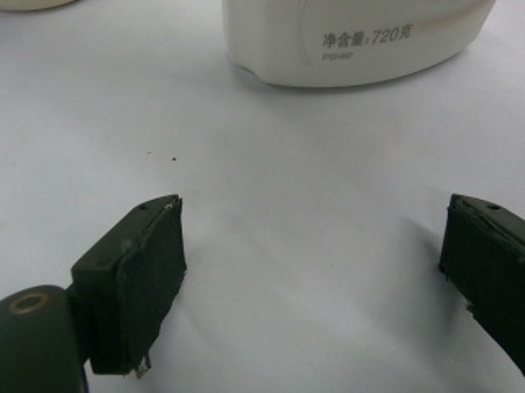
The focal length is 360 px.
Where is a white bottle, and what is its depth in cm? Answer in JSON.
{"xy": [307, 43], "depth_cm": 11.3}
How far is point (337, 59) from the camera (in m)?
0.119
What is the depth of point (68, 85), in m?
0.138
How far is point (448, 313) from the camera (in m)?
0.097
